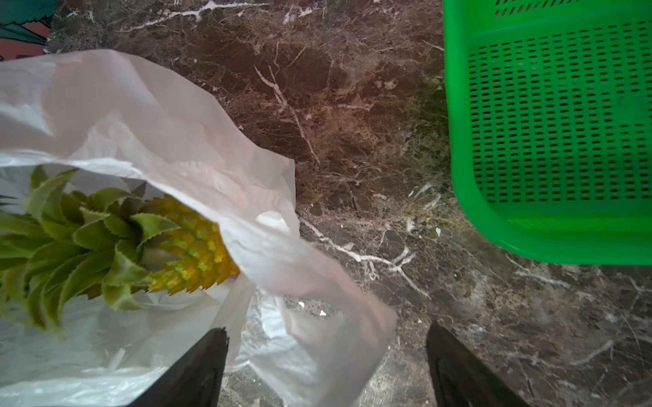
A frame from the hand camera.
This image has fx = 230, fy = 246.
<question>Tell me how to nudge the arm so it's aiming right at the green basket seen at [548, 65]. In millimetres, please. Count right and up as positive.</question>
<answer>+242, +108</answer>
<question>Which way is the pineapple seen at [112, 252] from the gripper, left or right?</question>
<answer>left</answer>
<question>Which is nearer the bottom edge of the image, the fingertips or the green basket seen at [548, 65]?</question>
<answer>the fingertips</answer>
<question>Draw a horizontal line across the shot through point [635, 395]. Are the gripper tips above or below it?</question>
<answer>above</answer>
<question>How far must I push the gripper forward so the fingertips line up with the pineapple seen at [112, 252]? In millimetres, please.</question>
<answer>67</answer>
